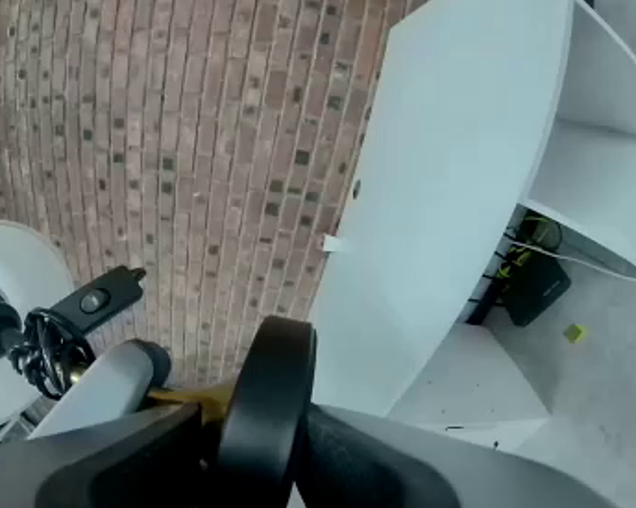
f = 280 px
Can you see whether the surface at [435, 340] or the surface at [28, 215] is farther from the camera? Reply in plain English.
The surface at [28, 215] is further.
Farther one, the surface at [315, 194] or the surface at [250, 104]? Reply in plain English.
It's the surface at [315, 194].
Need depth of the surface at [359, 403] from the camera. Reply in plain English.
I'd say 554 mm.
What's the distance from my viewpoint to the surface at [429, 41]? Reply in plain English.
Maybe 499 mm.
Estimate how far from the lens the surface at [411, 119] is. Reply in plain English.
569 mm, roughly.
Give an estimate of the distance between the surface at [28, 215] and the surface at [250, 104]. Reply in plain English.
Around 986 mm.
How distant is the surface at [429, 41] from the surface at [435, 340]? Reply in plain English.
roughly 559 mm
